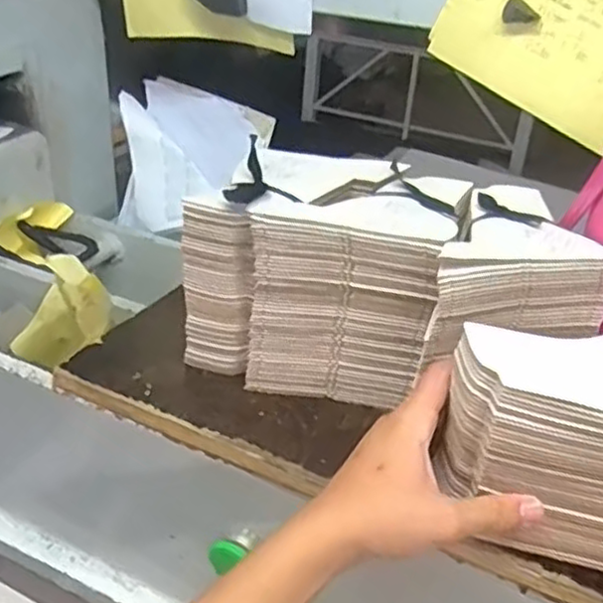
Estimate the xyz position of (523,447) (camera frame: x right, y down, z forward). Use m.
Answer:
(0.125, 0.082, 0.403)

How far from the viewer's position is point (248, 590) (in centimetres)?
37.3

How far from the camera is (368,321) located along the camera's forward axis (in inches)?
20.98

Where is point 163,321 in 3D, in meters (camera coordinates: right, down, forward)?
(-0.125, 0.018, 0.643)

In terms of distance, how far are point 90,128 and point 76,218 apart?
0.516 ft

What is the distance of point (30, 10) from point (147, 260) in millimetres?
334

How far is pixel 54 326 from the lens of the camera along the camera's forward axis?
0.781 m

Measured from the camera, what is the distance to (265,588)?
37.4 cm

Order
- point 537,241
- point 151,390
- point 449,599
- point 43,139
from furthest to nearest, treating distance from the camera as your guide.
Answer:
point 43,139 > point 449,599 > point 151,390 > point 537,241

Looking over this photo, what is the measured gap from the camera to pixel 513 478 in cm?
41.8

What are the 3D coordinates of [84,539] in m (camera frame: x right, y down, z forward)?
(-0.267, 0.294, 0.883)

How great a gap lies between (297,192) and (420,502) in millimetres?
268

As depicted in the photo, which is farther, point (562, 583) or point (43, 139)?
point (43, 139)

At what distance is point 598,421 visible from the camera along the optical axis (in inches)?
15.07

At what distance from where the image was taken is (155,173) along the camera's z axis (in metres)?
0.970

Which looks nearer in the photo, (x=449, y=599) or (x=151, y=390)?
(x=151, y=390)

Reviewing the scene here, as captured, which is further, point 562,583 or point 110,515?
point 110,515

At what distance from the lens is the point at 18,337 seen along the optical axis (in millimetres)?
786

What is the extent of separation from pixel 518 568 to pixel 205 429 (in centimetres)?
23.0

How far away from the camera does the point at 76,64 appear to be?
3.086ft

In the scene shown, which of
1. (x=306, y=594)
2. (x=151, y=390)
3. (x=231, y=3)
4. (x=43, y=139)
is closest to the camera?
(x=306, y=594)

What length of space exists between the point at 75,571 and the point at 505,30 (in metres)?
0.667

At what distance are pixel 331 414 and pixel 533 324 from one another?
0.541 ft
